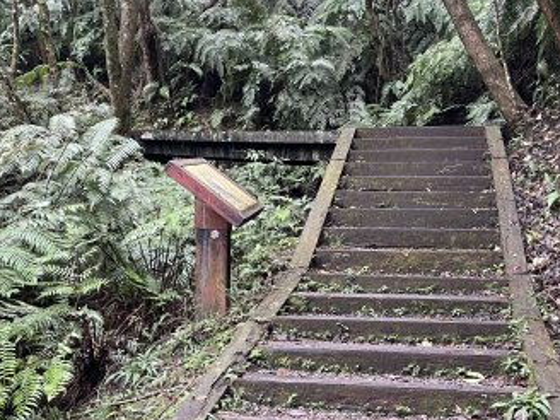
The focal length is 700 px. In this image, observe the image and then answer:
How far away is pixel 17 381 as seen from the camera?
4062mm

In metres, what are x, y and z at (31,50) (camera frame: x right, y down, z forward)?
(-4.81, -3.07, 13.89)

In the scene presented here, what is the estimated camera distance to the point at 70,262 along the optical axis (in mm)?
5443

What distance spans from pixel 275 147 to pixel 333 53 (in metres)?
2.69

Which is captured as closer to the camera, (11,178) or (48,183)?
(48,183)

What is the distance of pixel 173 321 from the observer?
17.5 ft

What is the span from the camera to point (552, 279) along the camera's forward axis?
515 centimetres

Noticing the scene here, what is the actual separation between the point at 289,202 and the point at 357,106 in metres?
3.27

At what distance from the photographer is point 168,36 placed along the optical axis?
40.7 ft

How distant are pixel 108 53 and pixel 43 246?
5320mm

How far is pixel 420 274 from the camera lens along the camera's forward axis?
551 cm

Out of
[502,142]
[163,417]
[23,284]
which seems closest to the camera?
[163,417]

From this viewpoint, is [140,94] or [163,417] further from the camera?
[140,94]

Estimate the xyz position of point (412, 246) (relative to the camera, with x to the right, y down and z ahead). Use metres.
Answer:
(1.14, 0.32, 6.02)

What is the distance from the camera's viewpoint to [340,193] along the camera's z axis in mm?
7054

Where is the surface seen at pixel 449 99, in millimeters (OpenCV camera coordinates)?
(2433, -1567, 10124)

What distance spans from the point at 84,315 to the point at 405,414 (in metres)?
2.36

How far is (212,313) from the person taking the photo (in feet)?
16.4

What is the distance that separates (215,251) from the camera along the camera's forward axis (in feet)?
16.2

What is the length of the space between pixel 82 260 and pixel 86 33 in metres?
8.97

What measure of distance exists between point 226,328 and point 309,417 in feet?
4.19

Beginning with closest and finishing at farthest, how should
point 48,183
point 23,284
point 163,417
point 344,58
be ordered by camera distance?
point 163,417, point 23,284, point 48,183, point 344,58

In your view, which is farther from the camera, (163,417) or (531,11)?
(531,11)
